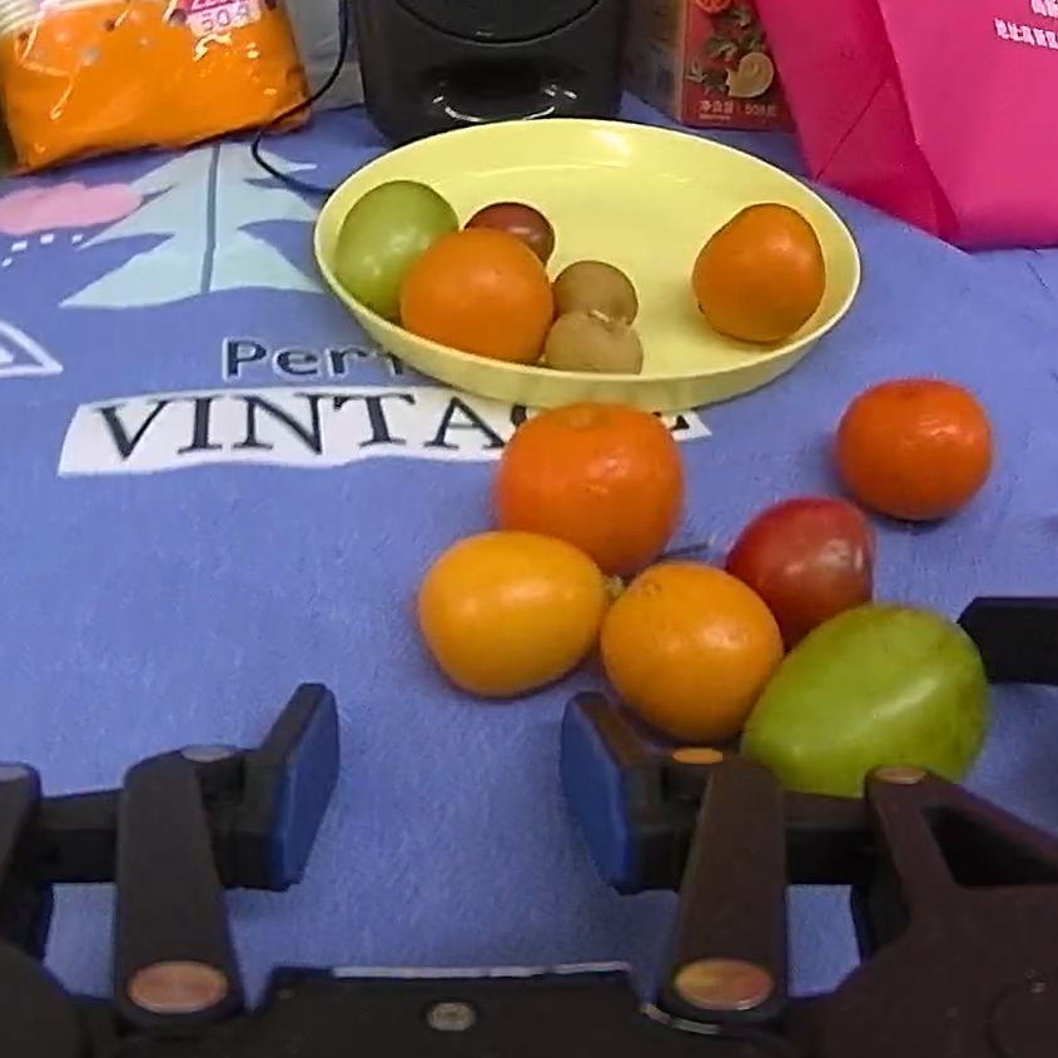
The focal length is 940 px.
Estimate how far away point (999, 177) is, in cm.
34.7
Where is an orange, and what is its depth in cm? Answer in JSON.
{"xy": [589, 472], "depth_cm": 19.2}
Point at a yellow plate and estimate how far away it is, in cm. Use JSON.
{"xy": [631, 195], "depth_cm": 36.4}
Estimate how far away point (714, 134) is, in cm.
45.1
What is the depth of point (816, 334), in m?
0.269
